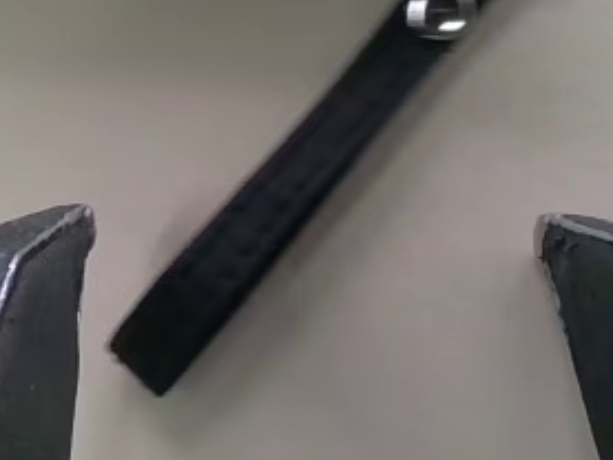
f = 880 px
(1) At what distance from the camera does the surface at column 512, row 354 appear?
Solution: 11.1 centimetres.
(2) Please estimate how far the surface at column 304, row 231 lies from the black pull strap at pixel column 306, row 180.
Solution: 0.7 centimetres.
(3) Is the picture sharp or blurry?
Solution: Rather blurry and soft.
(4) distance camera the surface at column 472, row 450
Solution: 10.9 centimetres.
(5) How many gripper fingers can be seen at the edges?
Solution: Two gripper fingers are visible.
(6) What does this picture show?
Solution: A dark strap-like strip with a shiny metal piece near its upper end lies diagonally on a pale surface, between the dark tips of a gripper.
